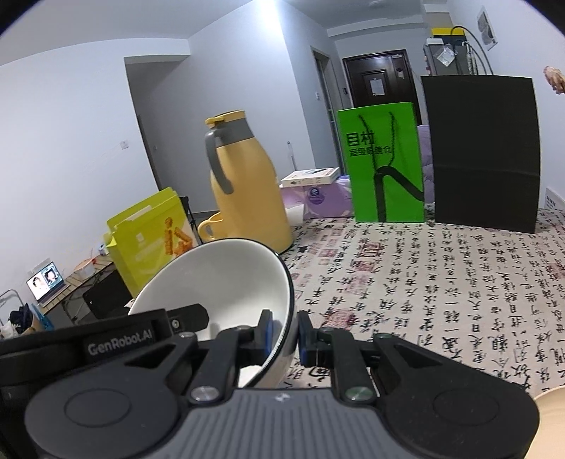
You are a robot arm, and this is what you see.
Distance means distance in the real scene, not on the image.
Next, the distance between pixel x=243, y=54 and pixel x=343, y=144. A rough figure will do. Somewhere around 294 centimeters.
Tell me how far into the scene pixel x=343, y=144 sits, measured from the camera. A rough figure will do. It's about 57 centimeters away.
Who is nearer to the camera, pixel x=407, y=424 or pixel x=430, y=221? Going with pixel x=407, y=424.
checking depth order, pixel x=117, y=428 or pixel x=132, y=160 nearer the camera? The closer one is pixel x=117, y=428.
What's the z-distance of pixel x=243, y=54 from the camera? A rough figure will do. Estimated at 246 centimeters.
